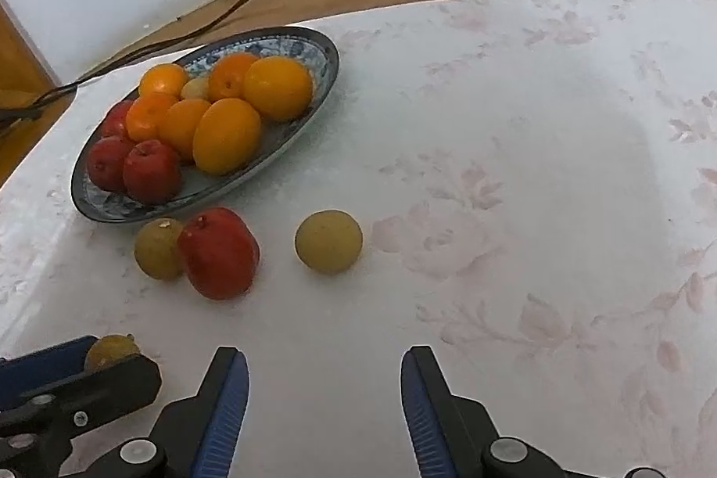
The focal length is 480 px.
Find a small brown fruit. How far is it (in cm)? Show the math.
Pixel: (159, 259)
Edges: (158, 220), (158, 279)
Size in pixels = 279 - 220 = 59 px
Physical size ~ 2.5 cm
Distance from the camera = focal length * physical size / size in pixels = 480 * 2.5 / 59 = 20.3 cm
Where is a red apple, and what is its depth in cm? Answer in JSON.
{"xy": [150, 171], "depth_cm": 22.1}
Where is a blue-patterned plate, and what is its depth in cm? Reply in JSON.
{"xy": [310, 48], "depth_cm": 27.9}
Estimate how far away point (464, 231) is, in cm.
17.4
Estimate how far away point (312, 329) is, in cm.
16.9
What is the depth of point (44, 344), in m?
0.209
